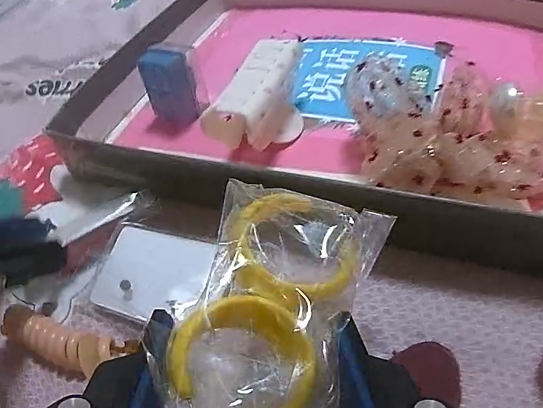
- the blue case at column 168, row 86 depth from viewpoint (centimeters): 25.3
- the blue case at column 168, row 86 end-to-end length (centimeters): 5.5
